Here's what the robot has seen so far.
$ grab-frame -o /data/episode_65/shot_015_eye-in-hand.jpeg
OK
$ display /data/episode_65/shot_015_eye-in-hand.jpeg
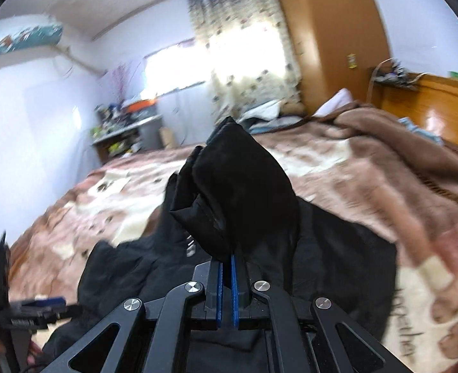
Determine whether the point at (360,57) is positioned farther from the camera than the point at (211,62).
nope
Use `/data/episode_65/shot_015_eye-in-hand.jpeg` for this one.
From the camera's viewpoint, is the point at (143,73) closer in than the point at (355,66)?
nope
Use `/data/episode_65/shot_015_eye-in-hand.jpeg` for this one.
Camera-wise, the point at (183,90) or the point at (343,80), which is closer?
the point at (343,80)
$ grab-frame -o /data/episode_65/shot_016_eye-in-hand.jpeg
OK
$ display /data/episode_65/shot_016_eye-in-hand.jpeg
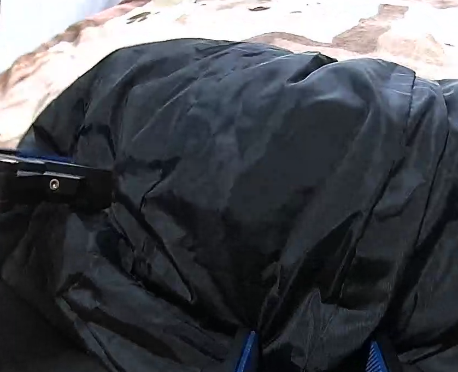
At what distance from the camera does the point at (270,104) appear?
around 0.13 metres
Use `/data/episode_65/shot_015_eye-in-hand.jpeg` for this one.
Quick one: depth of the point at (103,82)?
around 1.77 metres
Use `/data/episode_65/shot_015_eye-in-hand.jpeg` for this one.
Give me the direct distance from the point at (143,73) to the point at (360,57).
around 2.00 metres
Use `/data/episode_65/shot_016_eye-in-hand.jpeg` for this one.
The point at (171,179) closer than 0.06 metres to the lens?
nope
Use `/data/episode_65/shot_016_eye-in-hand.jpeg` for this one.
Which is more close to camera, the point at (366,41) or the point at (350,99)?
the point at (350,99)
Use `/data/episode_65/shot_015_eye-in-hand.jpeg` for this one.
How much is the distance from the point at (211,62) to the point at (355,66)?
around 1.24 metres
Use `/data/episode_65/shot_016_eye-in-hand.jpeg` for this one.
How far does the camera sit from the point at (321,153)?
around 0.11 metres
